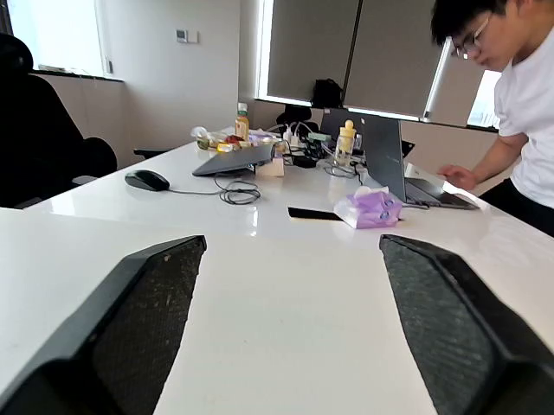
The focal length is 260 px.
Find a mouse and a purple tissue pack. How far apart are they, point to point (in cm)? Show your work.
Mouse: at (146, 181), depth ~ 62.6 cm
Purple tissue pack: at (370, 210), depth ~ 57.4 cm
Offset in the image plane ~ 52.3 cm
Depth offset = 62.6 - 57.4 = 5.2 cm
Distance = sqrt(offset in the image plane**2 + depth offset**2) = sqrt(52.3**2 + 5.2**2) = 52.6 cm
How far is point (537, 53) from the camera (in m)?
0.73
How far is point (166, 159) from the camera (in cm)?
89.6
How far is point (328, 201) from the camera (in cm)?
72.0
